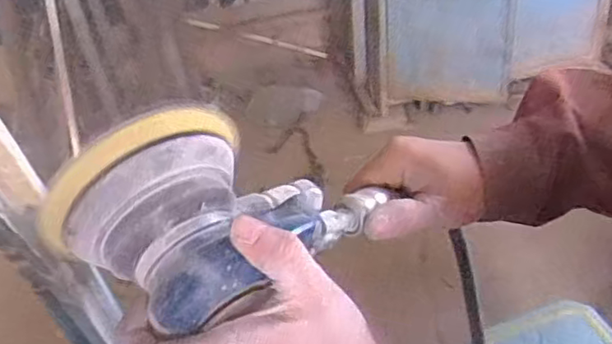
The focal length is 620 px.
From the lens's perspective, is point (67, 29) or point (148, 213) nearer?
point (148, 213)

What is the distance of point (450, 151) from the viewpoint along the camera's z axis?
0.432 metres

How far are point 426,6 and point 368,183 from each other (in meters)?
2.144

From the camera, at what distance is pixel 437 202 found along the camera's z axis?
16.17 inches

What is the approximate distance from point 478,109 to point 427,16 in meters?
0.585

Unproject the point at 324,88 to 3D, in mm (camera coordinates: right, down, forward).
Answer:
(87, -391, 2882)

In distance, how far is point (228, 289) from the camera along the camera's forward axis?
29.9 cm

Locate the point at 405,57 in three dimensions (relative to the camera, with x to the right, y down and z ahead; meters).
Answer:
(0.422, -0.484, 2.590)

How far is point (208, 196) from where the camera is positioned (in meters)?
0.326

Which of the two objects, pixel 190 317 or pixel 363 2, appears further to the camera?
pixel 363 2

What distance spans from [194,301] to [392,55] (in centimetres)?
237.4

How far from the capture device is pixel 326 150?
8.833 feet

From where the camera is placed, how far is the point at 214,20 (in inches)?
111.56

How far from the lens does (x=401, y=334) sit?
1.716 m

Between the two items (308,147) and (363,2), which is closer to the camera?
(363,2)

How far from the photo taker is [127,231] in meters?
0.308

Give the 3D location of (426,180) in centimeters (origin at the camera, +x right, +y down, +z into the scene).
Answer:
(8.2, 0.6, 41.6)

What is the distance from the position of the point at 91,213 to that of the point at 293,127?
95.36 inches

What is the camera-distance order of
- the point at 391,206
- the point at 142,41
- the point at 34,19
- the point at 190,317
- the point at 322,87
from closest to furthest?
the point at 190,317 → the point at 391,206 → the point at 142,41 → the point at 34,19 → the point at 322,87

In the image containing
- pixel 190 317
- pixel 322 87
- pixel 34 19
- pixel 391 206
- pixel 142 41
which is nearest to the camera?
pixel 190 317

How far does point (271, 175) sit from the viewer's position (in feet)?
8.717

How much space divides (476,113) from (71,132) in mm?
1756

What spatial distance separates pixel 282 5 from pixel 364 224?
8.435ft
